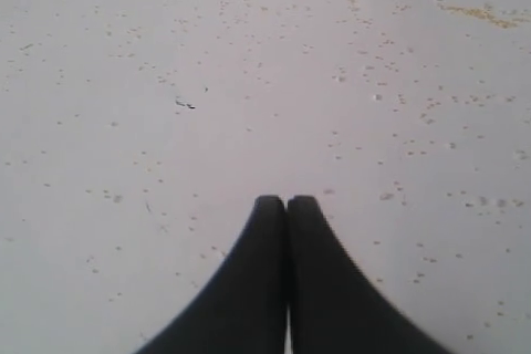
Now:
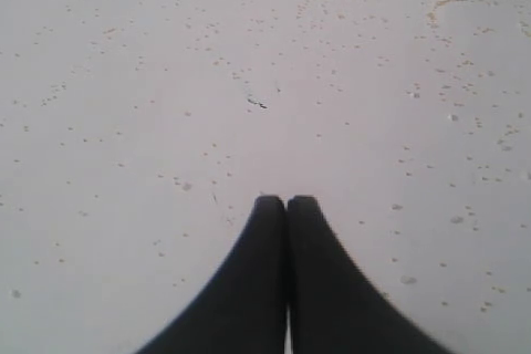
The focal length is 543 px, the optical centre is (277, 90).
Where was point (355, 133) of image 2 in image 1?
[284, 123]
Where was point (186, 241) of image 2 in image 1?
[120, 254]
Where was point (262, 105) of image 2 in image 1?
[190, 106]
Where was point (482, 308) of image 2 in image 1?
[415, 279]
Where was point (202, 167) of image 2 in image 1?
[133, 176]
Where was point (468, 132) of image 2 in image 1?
[393, 109]
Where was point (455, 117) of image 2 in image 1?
[379, 97]
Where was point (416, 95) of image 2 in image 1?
[341, 79]
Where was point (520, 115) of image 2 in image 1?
[440, 87]
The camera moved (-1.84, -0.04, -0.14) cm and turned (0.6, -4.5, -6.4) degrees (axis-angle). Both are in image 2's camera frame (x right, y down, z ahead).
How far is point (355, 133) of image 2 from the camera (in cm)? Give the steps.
Match in image 1: (284, 123)
Lens distortion: small
With the camera's turn undone = (284, 123) rotated by (-0.6, 4.5, 6.4) degrees = (323, 132)
Disparity in x = 323 - 355 = -32 px
Pixels from centre = 323 - 277 = 46 px
Depth = (focal length × move right - pixels from centre × move ahead) / disparity = (543 × (-1.84) - 46 × (-0.14)) / (-32) = (-999.12 - (-6.44)) / (-32) = -992.68 / (-32) = 31.0 cm
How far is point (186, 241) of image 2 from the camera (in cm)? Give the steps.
Match in image 1: (120, 254)
Lens distortion: small
With the camera's turn undone = (120, 254) rotated by (-0.6, 4.5, 6.4) degrees = (148, 241)
Disparity in x = 148 - 186 = -38 px
Pixels from centre = 148 - 277 = -129 px
Depth = (focal length × move right - pixels from centre × move ahead) / disparity = (543 × (-1.84) - (-129) × (-0.14)) / (-38) = (-999.12 - 18.06) / (-38) = -1017.18 / (-38) = 26.8 cm
